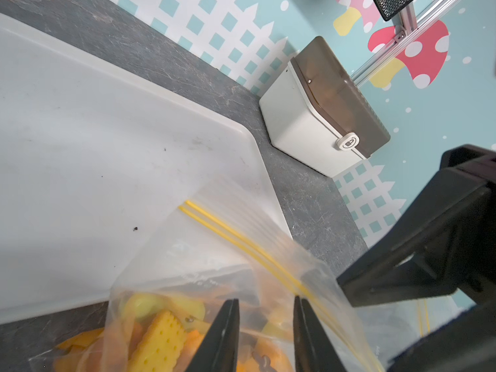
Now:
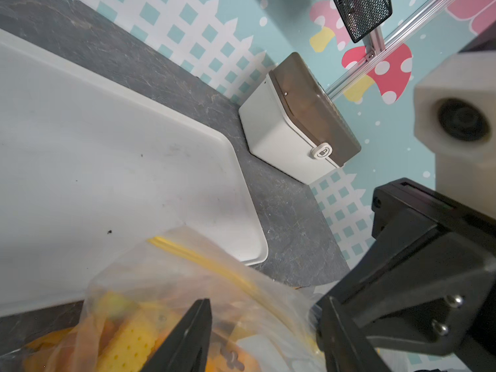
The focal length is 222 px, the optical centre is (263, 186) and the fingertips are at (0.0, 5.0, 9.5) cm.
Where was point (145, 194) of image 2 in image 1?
[169, 189]
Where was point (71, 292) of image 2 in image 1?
[99, 292]
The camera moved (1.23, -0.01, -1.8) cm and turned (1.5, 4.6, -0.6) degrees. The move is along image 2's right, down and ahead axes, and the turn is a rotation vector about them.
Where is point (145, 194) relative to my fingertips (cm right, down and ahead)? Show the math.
In image 1: (169, 189)
Lens distortion: small
With the camera's turn undone = (169, 189) rotated by (-1.5, -4.6, 0.6) degrees = (147, 194)
Disparity in x = 147 - 145 = 2 px, too small to triangulate
Estimated depth: about 27.4 cm
Right of the camera: about -14.7 cm
Down from the camera: about 0.9 cm
From the fingertips = (right, down, depth) - fingertips = (-14.7, 0.9, 27.4) - (0.0, 5.0, 9.5) = (-14.7, -4.1, 17.9) cm
Between the fingers? no
